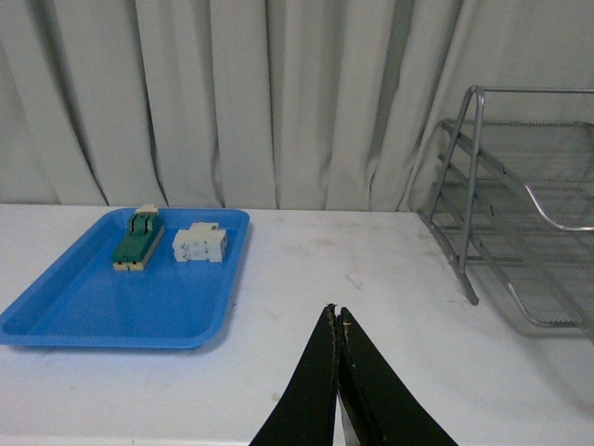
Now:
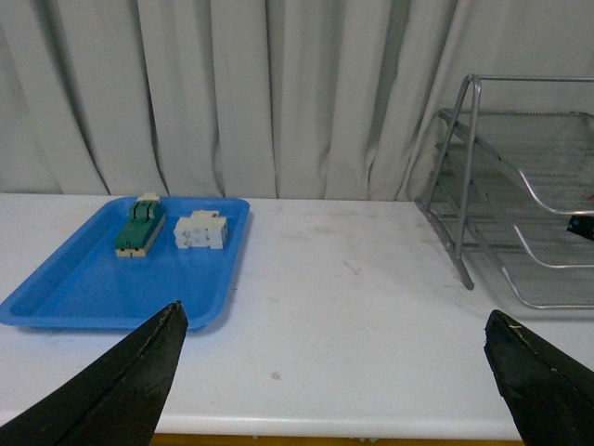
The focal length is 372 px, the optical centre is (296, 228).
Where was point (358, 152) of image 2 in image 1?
[360, 163]
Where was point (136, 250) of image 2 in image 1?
[134, 263]
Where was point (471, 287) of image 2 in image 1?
[475, 302]
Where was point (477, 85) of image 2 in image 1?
[480, 96]
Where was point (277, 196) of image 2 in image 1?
[278, 207]
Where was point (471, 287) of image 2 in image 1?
[476, 302]
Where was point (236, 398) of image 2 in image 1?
[235, 421]
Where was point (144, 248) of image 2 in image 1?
[142, 261]
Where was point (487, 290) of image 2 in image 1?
[492, 305]
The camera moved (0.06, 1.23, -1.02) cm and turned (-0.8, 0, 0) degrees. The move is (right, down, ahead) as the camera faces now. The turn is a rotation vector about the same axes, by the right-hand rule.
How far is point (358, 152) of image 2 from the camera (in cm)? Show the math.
Same point in image 1: (360, 163)
Lens distortion: small
With the camera's turn undone = (360, 163) rotated by (0.8, 0, 0) degrees = (360, 158)
Shift in y = 158 - 152 = 6 px, too small to triangulate
Estimated depth ≈ 67.8 cm
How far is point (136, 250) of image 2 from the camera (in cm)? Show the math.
Same point in image 1: (134, 263)
Lens distortion: small
With the camera's turn undone = (134, 263) rotated by (0.8, 0, 0) degrees = (134, 258)
Shift in y = 258 - 250 = 8 px, too small to triangulate
Estimated depth ≈ 57.1 cm
